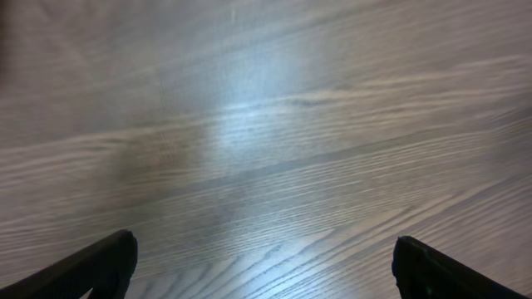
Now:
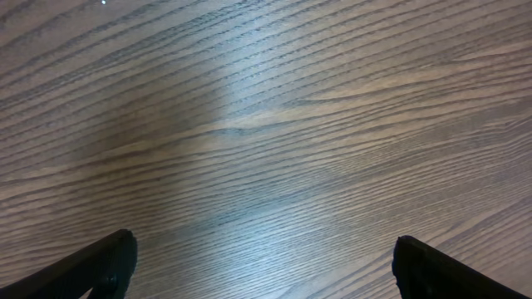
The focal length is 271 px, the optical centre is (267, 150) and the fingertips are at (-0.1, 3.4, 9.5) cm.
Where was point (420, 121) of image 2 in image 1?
[425, 107]
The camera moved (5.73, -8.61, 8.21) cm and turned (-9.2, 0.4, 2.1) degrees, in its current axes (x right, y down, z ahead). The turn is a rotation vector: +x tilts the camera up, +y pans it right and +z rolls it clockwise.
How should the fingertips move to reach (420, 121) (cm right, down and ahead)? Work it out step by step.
Match in image 1: (425, 107)
Lens distortion: small
Corrected for the turn = (425, 107) rotated by (9.2, -0.4, -2.1) degrees = (426, 55)
Parallax in y = 55 − 121 = -66 px
Pixels from centre = 55 − 150 = -95 px
Depth = (focal length × move down − pixels from centre × move ahead) ÷ parallax = (271 × (-8.61) − (-95) × 8.21) ÷ (-66) = (-2333.31 − (-779.95)) ÷ (-66) = -1553.36 ÷ (-66) = 23.5 cm
Right of the camera = (x − centre x) × depth ÷ focal length = (420 − 267) × 23.5 ÷ 271 = 13.3 cm
Down from the camera = (y − centre y) × depth ÷ focal length = (121 − 150) × 23.5 ÷ 271 = -2.5 cm
From the fingertips = (right, down, depth) − fingertips = (13.3, -2.5, 23.5) − (-0.1, 3.4, 9.5) = (13.4, -5.9, 14.0) cm
Between the fingers? no
